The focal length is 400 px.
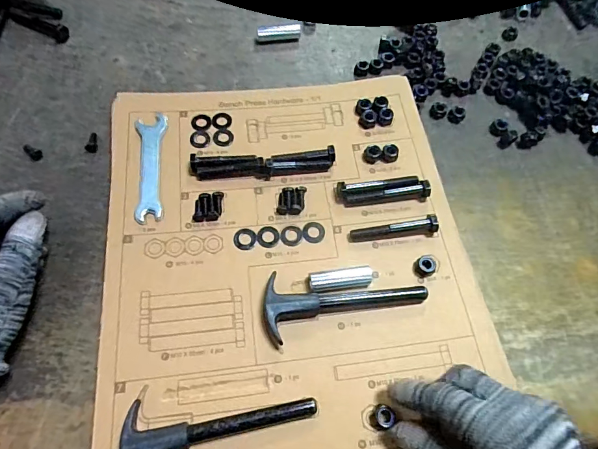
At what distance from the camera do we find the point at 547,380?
31.8 centimetres

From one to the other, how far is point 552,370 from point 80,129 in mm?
481

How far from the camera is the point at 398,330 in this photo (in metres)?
0.320

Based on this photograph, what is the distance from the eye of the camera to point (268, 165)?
1.209ft

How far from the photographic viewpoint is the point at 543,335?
1.098ft

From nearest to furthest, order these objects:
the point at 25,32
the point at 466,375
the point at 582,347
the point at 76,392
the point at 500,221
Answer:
the point at 466,375 < the point at 76,392 < the point at 582,347 < the point at 500,221 < the point at 25,32

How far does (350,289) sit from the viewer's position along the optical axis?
326mm

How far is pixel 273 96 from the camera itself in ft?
1.384

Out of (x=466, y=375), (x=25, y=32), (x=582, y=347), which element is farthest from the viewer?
(x=25, y=32)

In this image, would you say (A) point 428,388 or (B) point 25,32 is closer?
(A) point 428,388

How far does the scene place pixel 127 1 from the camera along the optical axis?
496 mm

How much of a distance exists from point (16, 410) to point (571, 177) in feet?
1.730

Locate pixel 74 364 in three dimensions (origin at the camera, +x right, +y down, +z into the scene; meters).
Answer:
(-0.170, 0.105, 0.304)

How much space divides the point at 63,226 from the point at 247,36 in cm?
29.7

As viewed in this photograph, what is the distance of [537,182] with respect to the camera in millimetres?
404

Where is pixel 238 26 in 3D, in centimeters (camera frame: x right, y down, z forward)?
(-7.3, -24.0, 48.9)

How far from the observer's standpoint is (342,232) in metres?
0.356

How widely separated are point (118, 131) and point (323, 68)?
23.4 cm

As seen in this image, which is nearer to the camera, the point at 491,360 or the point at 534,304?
the point at 491,360

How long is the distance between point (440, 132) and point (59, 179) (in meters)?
0.381

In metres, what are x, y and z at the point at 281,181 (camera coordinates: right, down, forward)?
(-0.017, -0.041, 0.377)

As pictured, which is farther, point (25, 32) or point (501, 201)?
point (25, 32)

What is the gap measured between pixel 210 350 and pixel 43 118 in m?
0.295
